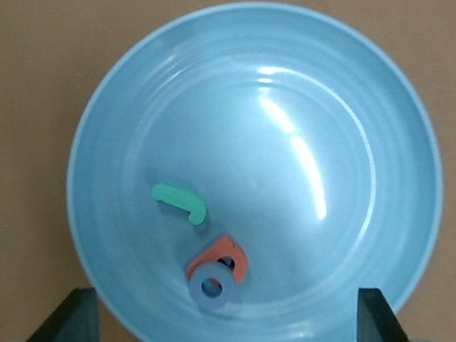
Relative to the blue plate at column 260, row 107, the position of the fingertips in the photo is lower.
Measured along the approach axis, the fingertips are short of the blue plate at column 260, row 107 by 10.0cm.
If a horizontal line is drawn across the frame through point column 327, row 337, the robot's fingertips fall above it.
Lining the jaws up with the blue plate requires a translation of 1.3cm right and 6.7cm up.
